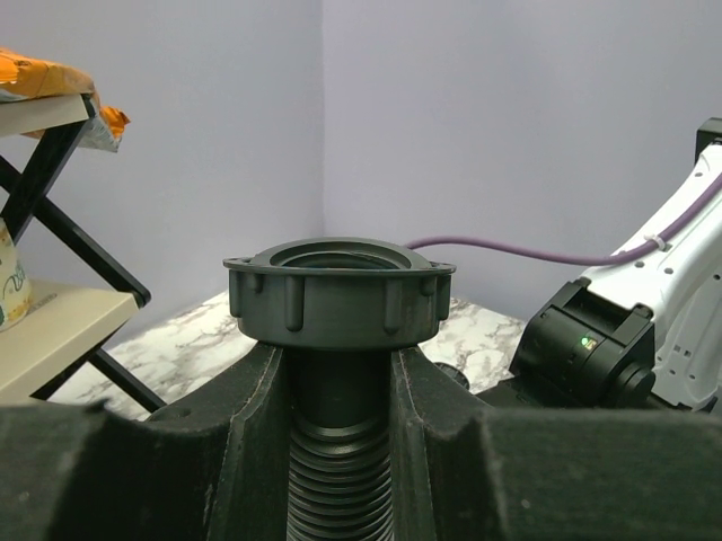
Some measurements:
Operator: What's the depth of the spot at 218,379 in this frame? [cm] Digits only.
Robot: 9.4
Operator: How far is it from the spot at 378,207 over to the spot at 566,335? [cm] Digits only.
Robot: 77.9
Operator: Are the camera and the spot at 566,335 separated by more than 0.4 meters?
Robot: no
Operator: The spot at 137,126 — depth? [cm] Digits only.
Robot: 69.1
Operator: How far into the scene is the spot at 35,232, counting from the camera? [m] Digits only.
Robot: 0.627
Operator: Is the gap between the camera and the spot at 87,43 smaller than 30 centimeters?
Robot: no
